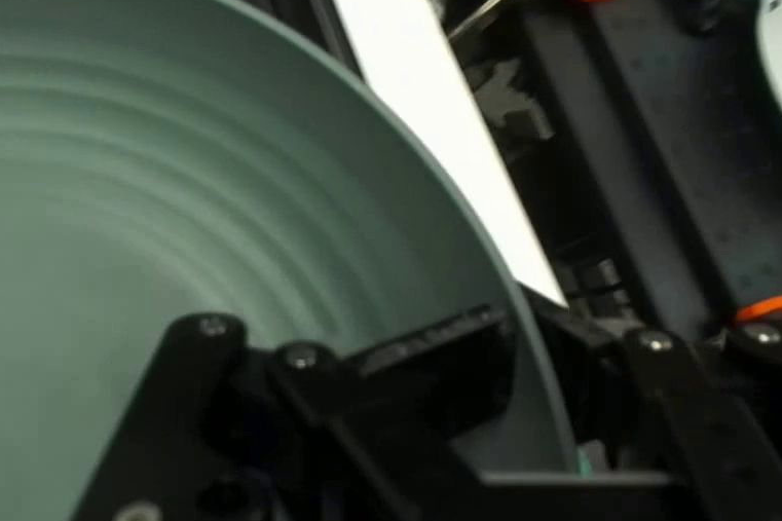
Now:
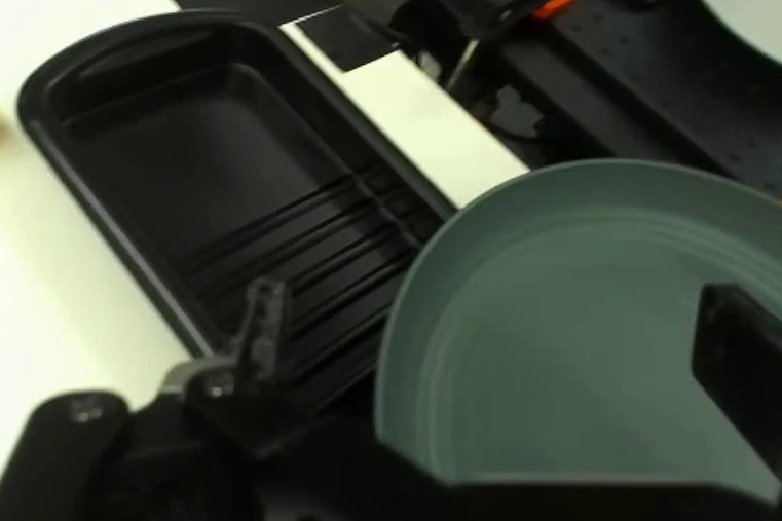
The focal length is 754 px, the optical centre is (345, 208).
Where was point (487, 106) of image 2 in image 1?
[481, 75]
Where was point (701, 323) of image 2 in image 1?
on the gripper
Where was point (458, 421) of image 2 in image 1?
hidden
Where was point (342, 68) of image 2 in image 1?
out of view
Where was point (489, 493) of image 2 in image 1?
on the gripper
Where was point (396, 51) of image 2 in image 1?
out of view
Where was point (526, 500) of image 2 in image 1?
on the gripper
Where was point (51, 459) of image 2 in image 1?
on the gripper
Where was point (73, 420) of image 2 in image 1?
on the gripper
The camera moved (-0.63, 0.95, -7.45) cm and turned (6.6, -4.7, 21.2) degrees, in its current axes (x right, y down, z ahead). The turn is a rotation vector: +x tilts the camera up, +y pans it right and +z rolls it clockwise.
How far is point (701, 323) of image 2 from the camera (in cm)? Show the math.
In image 1: it moves with the camera, so can't triangulate
Depth ≈ 15.8 cm
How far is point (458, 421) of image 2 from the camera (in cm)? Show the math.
In image 1: hidden, so can't triangulate
Depth ≈ 29.1 cm
